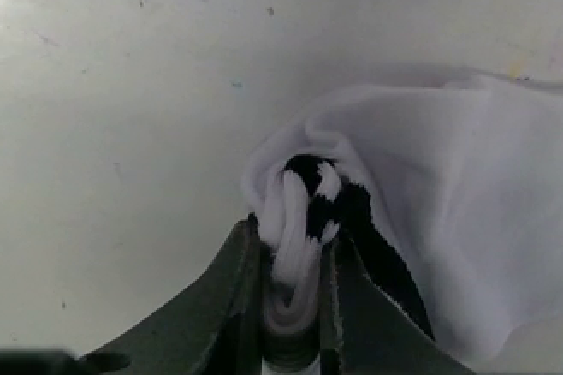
Q: The white sock is on the left or the right of the end effector? Use a full sentence.
A: In this image, the white sock sits on the gripper's right.
Q: How deep is the white sock relative to the fingertips, in the gripper's pointing direction? (Unit: inches) Use a full sentence.
A: Measured along the approach axis, the fingertips are short of the white sock by 0.9 inches.
